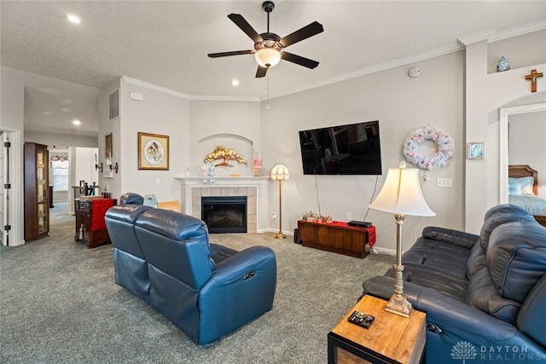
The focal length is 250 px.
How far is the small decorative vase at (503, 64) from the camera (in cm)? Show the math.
Edges: (502, 55), (502, 71)
True span ≈ 19.6 cm
Span in the image = 71 − 55 = 16 px
Distance = focal length × true span ÷ span in the image = 250 × 19.6 ÷ 16 = 306.2 cm
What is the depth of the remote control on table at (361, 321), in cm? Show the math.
Edges: (350, 315), (372, 323)
True span ≈ 11.5 cm
Span in the image = √((372 − 350)² + (323 − 315)²) = 23 px
Distance = focal length × true span ÷ span in the image = 250 × 11.5 ÷ 23 = 125.0 cm
